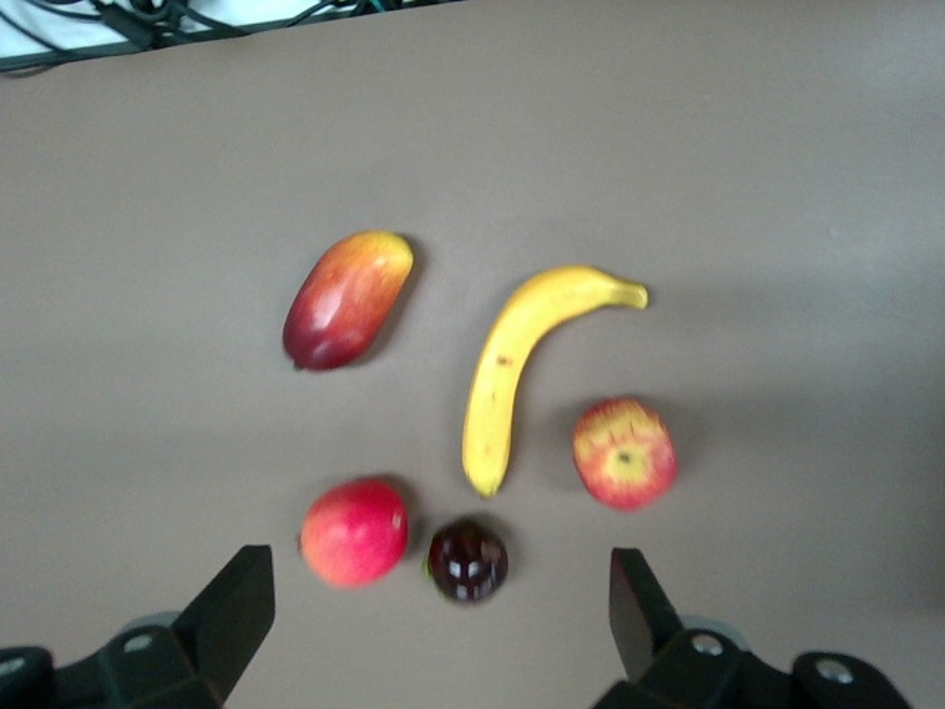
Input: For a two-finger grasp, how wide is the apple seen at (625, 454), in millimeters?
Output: Around 63 mm.
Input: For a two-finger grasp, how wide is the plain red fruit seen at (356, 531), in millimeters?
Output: Around 82 mm.
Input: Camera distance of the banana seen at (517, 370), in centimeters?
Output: Around 40.4 cm.
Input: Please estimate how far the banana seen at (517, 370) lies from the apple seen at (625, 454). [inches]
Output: Around 3.7 in.
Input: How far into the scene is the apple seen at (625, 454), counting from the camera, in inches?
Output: Around 14.6 in.
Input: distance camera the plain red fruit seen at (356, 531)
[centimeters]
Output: Around 40.6 cm.
